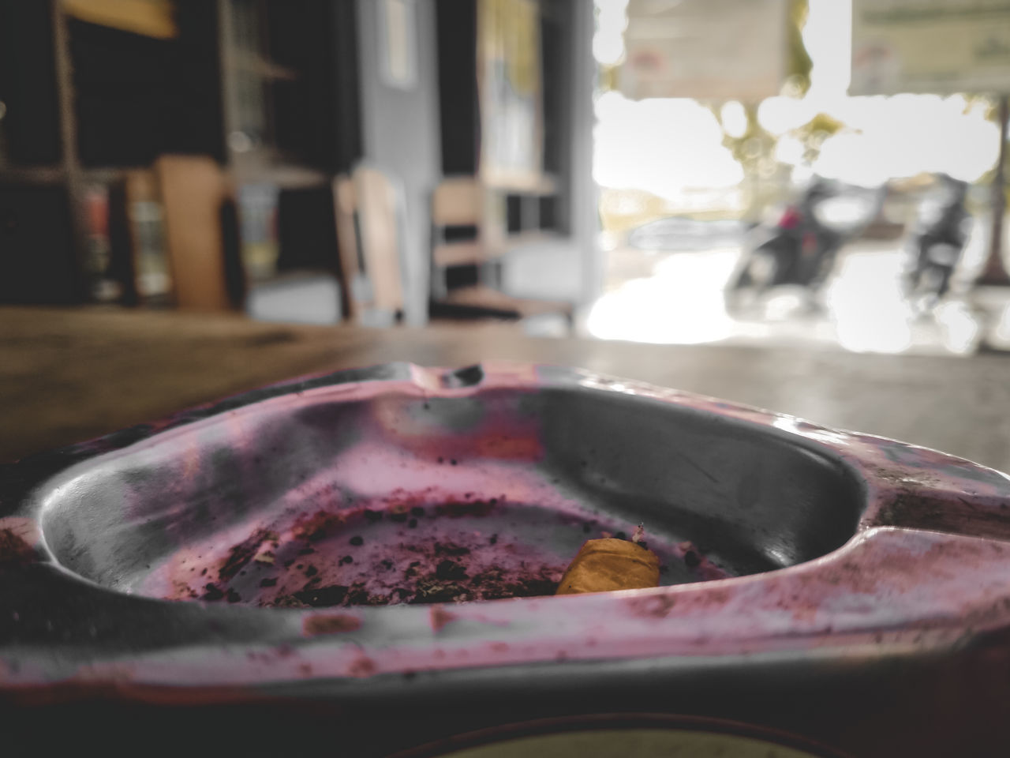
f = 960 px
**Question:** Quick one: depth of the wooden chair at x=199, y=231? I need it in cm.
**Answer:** About 291.4 cm.

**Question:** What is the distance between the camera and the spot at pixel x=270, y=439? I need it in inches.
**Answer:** About 48.8 in.

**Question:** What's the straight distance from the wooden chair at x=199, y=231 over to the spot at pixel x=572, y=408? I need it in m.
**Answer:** About 1.991 m.

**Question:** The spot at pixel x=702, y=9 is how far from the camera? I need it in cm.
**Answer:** About 433.1 cm.

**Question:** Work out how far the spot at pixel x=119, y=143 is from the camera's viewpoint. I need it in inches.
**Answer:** About 116.7 in.

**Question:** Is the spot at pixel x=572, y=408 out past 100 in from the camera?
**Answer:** No.

